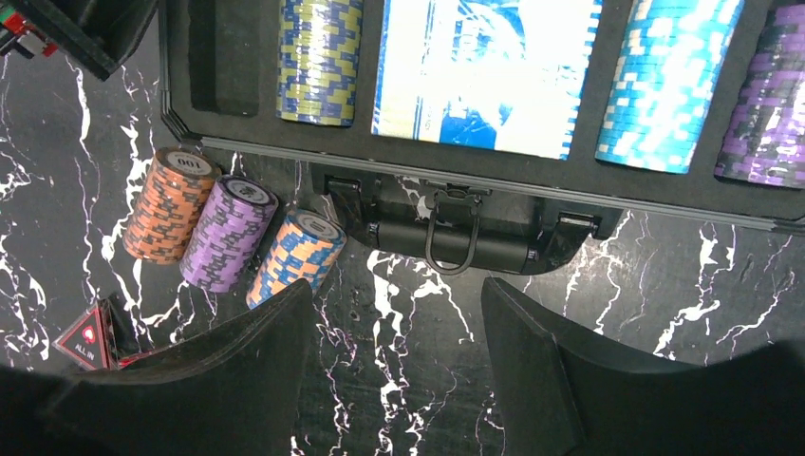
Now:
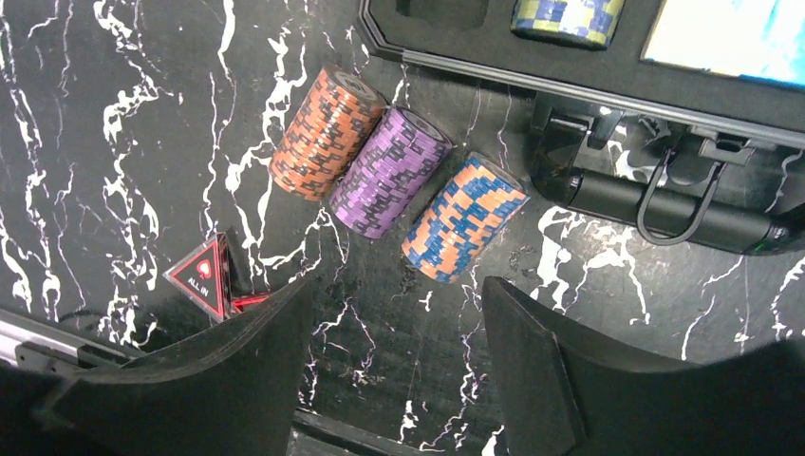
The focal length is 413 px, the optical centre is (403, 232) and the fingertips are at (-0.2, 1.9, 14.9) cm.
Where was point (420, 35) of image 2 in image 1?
[213, 125]
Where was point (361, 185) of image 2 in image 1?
[198, 248]
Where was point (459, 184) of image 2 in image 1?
[278, 240]
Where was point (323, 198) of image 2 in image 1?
[177, 260]
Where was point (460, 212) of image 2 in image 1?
[280, 263]
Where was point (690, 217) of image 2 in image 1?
[467, 248]
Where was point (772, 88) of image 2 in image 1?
[472, 149]
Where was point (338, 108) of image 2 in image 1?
[168, 185]
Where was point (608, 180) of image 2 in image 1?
[401, 223]
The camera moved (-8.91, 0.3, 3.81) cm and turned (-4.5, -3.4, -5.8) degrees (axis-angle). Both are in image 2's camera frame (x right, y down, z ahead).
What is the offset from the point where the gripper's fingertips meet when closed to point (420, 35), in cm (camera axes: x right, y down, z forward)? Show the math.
Match in image 1: (213, 125)
Lens distortion: small
Corrected for the turn = (213, 125) rotated by (4.5, 3.4, 5.8) degrees = (251, 75)
Disparity in x = 251 - 420 = -169 px
Pixels from centre = 251 - 403 = -152 px
Depth = (focal length × move right - pixels from centre × move ahead) / disparity = (413 × (-8.91) - (-152) × 3.81) / (-169) = (-3679.83 - (-579.12)) / (-169) = -3100.71 / (-169) = 18.3 cm
Right of the camera = (x - centre x) × depth / focal length = (420 - 403) × 18.3 / 413 = 0.8 cm
Down from the camera = (y - centre y) × depth / focal length = (35 - 232) × 18.3 / 413 = -8.7 cm
Offset = (right, down, depth) - fingertips = (0.8, -8.7, 18.3) - (-0.2, 1.9, 14.9) = (1.0, -10.6, 3.4) cm
If I closed now, would that point be between the fingertips? no
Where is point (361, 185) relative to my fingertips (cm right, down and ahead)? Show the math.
Match in image 1: (198, 248)
Lens distortion: small
Corrected for the turn = (198, 248) rotated by (4.5, 3.4, 5.8) degrees = (228, 197)
Disparity in x = 228 - 361 = -133 px
Pixels from centre = 228 - 403 = -175 px
Depth = (focal length × move right - pixels from centre × move ahead) / disparity = (413 × (-8.91) - (-175) × 3.81) / (-133) = (-3679.83 - (-666.75)) / (-133) = -3013.08 / (-133) = 22.7 cm
Right of the camera = (x - centre x) × depth / focal length = (361 - 403) × 22.7 / 413 = -2.3 cm
Down from the camera = (y - centre y) × depth / focal length = (185 - 232) × 22.7 / 413 = -2.6 cm
Offset = (right, down, depth) - fingertips = (-2.3, -2.6, 22.7) - (-0.2, 1.9, 14.9) = (-2.1, -4.5, 7.8) cm
If I closed now, would that point be between the fingertips? no
